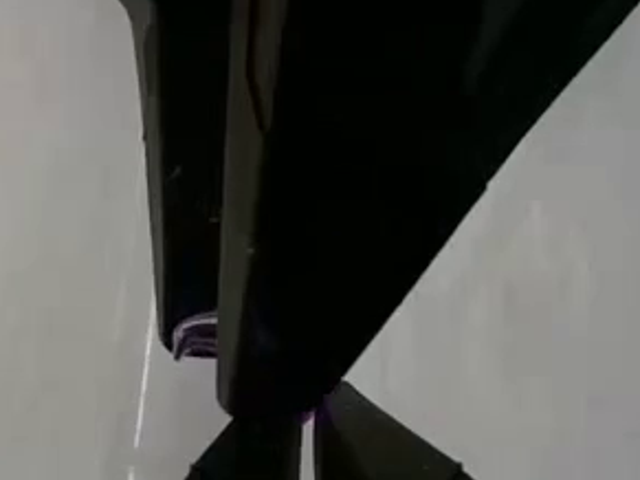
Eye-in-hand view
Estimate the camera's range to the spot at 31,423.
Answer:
The camera is 25.0 centimeters from the spot at 31,423.
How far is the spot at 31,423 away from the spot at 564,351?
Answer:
I'd say 20.5 centimeters.
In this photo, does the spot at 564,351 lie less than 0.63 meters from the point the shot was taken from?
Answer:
yes
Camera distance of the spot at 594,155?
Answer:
Its depth is about 34.1 centimeters.
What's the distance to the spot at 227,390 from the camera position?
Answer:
I'd estimate 9.0 centimeters.
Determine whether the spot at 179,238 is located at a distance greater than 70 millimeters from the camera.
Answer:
yes
